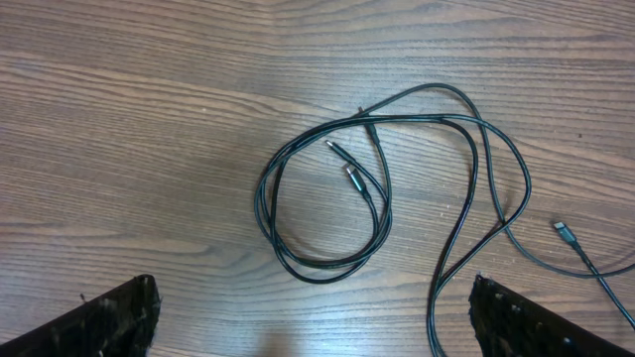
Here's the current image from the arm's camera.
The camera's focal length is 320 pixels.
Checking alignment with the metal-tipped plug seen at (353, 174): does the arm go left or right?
right

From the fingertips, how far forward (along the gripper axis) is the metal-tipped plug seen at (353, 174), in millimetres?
231 millimetres

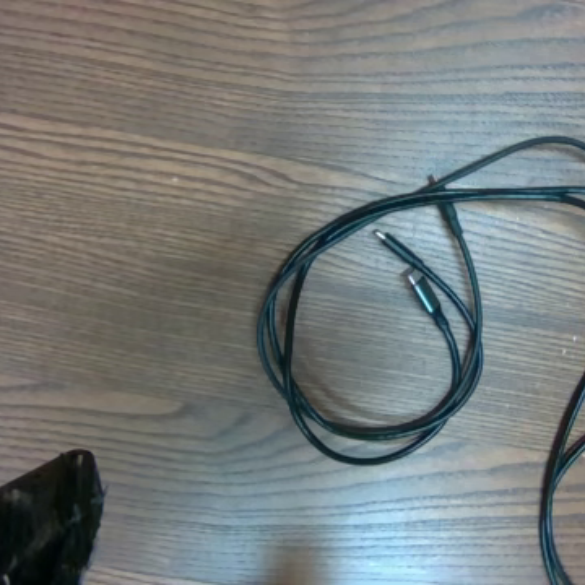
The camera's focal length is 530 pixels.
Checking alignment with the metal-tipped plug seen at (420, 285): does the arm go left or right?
right

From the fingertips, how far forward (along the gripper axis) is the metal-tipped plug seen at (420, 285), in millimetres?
230 millimetres

